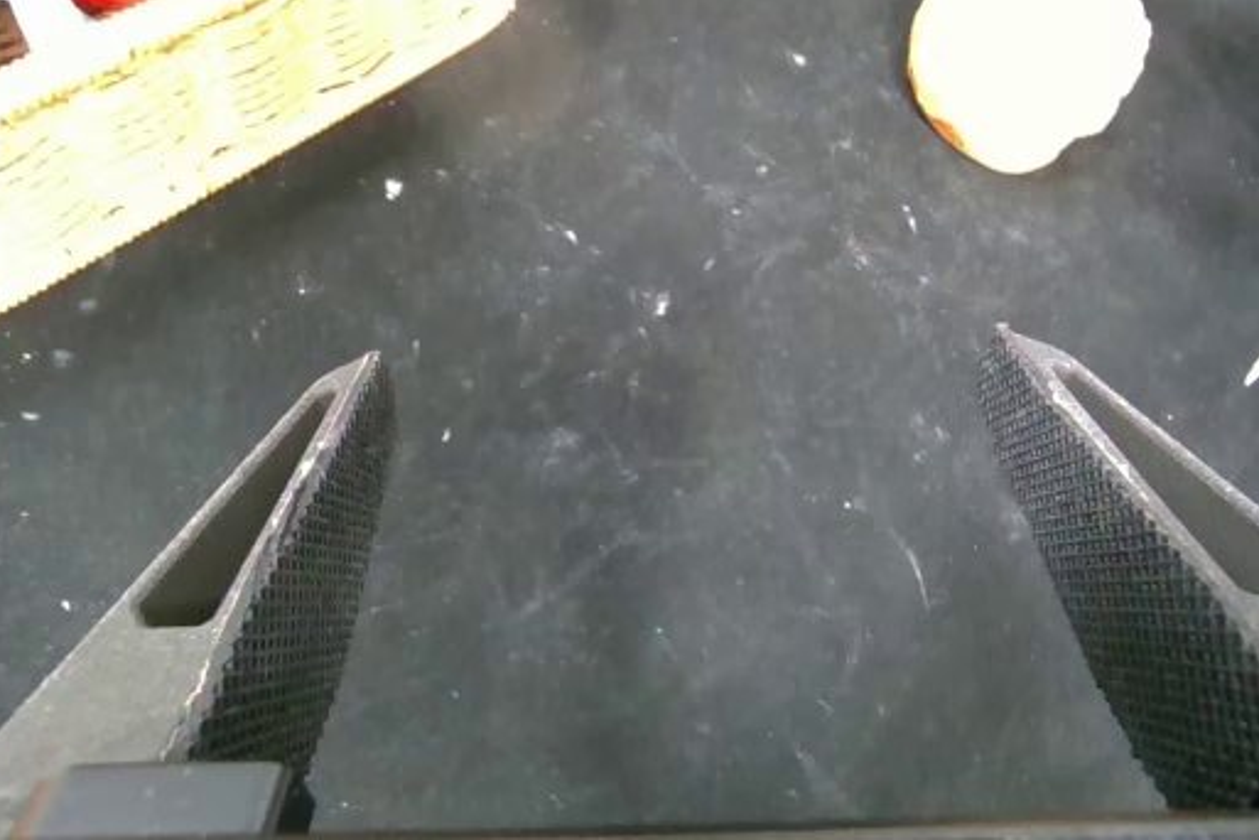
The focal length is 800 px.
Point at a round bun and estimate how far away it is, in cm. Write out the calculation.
Location: (1034, 28)
Edges: (909, 65), (1142, 65)
Apparent span = 1142 - 909 = 233 px
Actual span ~ 7.8 cm
Distance from the camera = focal length * actual span / apparent span = 800 * 7.8 / 233 = 26.8 cm
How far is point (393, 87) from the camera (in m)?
0.26
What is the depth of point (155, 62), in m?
0.19
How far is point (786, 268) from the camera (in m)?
0.27
